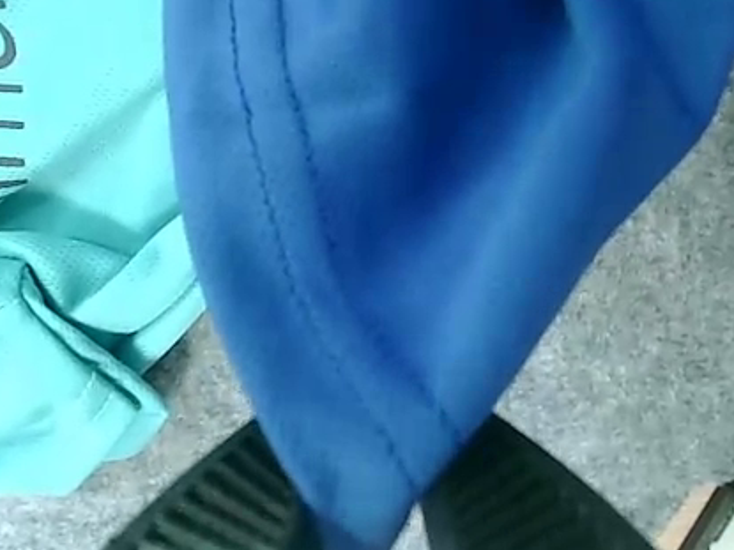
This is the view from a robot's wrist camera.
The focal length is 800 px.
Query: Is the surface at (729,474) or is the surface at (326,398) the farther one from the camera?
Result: The surface at (729,474)
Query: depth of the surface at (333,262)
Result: 5 in
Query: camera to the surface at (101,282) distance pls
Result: 8 in
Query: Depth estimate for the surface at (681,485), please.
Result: 9 in
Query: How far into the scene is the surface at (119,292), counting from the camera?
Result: 8 in
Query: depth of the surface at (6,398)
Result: 8 in
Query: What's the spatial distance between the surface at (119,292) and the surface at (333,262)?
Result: 4 in
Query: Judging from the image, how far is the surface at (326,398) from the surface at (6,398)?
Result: 5 in
